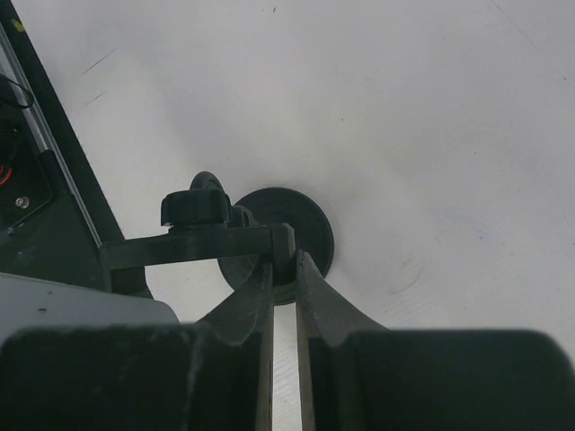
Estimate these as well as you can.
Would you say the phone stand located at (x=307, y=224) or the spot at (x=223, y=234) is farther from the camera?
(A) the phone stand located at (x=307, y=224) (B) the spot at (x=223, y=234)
A
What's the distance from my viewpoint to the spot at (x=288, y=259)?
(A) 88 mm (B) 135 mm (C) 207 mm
B
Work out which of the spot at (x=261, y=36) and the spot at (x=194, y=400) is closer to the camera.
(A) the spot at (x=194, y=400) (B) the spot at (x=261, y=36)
A
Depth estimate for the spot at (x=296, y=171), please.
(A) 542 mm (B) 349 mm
B
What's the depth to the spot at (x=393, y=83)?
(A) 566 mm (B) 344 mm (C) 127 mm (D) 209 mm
B
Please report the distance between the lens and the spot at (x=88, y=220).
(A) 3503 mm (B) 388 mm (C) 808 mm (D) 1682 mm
B
